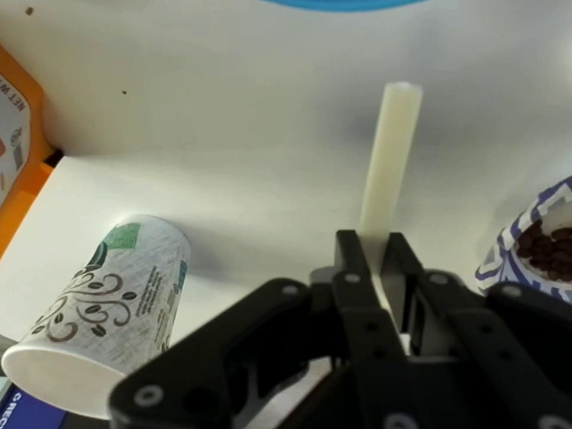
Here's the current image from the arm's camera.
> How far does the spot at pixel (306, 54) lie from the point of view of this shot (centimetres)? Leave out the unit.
21.8
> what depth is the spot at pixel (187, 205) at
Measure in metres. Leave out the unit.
0.302
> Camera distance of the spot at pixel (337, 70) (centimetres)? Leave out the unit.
22.0
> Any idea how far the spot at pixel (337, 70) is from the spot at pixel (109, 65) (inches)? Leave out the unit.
4.9
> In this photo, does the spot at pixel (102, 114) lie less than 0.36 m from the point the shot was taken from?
yes
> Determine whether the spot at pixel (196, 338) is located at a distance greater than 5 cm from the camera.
yes
